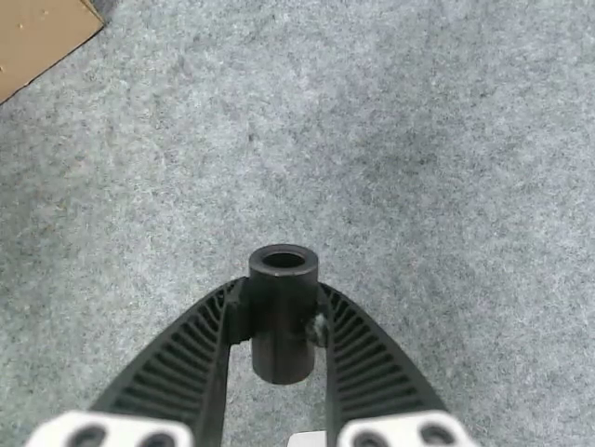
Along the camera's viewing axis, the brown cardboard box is 26.0 centimetres out.
